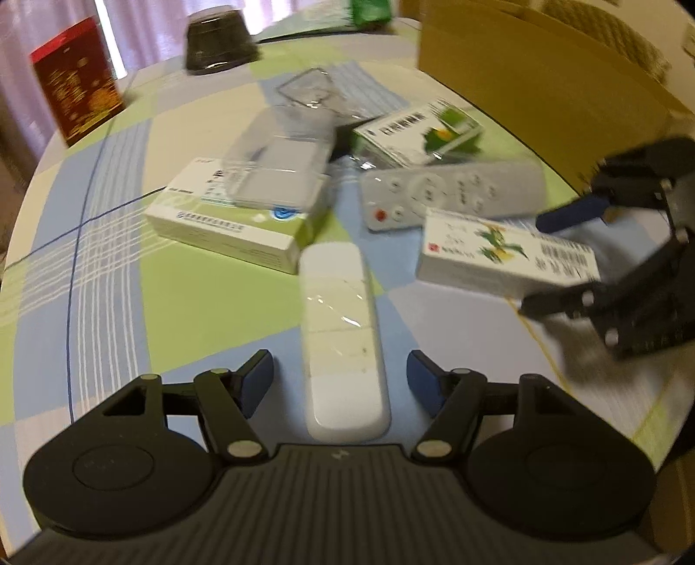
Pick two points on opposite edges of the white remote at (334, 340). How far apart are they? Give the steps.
Physical size ≈ 3.8 cm
Edge pixels: (301, 342), (377, 338)
Size in pixels = √((377 − 301)² + (342 − 338)²) = 76 px
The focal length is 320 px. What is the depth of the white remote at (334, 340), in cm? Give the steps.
Depth = focal length × physical size ÷ size in pixels = 320 × 3.8 ÷ 76 = 16.0 cm
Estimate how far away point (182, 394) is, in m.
0.085
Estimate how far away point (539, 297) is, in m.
0.162
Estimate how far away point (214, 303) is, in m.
0.186
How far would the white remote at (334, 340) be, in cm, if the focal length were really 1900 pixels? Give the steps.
Depth = focal length × physical size ÷ size in pixels = 1900 × 3.8 ÷ 76 = 95.0 cm
